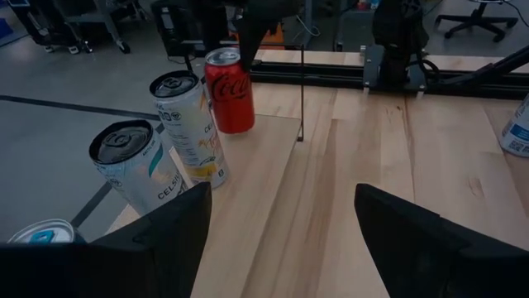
Query: To push the white-and-teal can @ (138, 164) away from the gripper, which side of it should your hand go on, left or right, as seen from the camera?
Result: Right.
Query: Which would a vertical shutter slit moving right-to-left across the frame expose last, the red can @ (229, 92) or the white-and-teal can @ (138, 164)?
Result: The white-and-teal can.
Query: Someone says the white-and-teal can @ (138, 164) is nearer to the camera than the red can @ (229, 92). Are they right?
Result: Yes.
Query: Relative to the red can @ (229, 92), does the white-and-teal can @ (138, 164) belong to the foreground or the background of the shot?
Result: The foreground.
